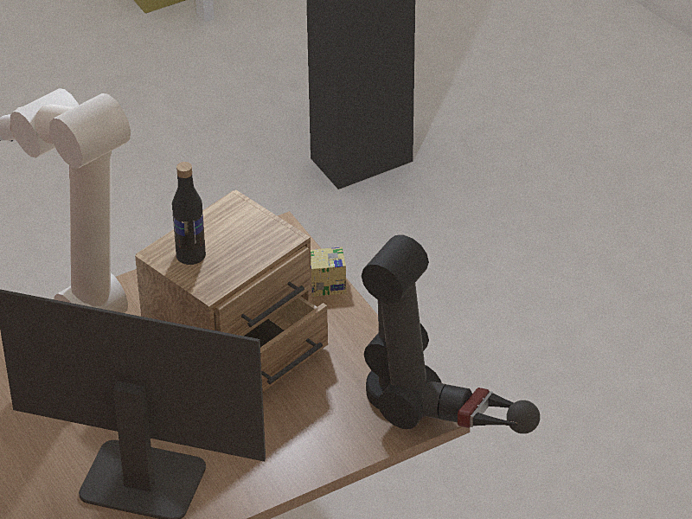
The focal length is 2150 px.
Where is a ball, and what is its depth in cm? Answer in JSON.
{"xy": [523, 416], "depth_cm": 421.8}
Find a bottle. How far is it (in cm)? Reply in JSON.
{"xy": [188, 218], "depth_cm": 424.0}
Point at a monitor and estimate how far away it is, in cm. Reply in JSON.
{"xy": [136, 394], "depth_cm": 403.4}
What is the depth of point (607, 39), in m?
6.723
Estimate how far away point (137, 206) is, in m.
6.147
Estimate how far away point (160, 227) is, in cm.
607.9
